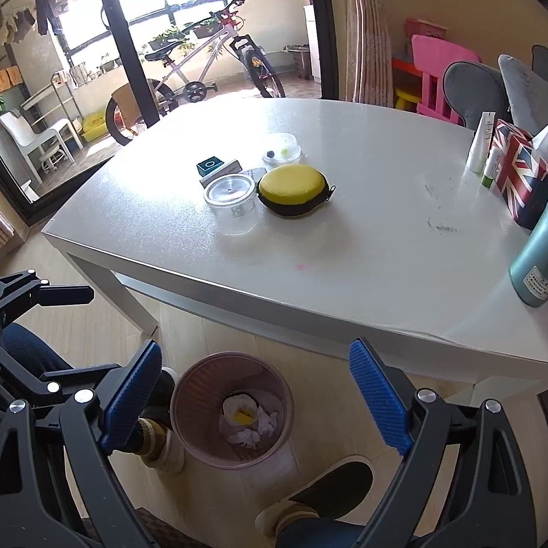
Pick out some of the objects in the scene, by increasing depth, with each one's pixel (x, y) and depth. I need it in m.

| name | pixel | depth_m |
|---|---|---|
| clear plastic container | [230, 197] | 0.287 |
| small teal box | [206, 166] | 0.342 |
| clear plastic container | [279, 149] | 0.348 |
| pink trash can | [198, 396] | 0.488 |

